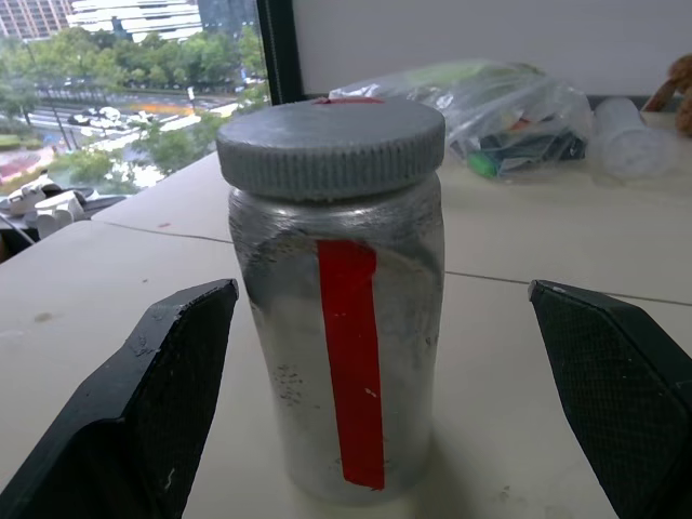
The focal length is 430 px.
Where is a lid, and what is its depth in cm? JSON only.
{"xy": [330, 146], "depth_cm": 7.4}
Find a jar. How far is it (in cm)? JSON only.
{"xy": [336, 336], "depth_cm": 9.4}
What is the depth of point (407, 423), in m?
0.116
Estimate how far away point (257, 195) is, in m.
0.079
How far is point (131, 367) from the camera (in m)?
0.063
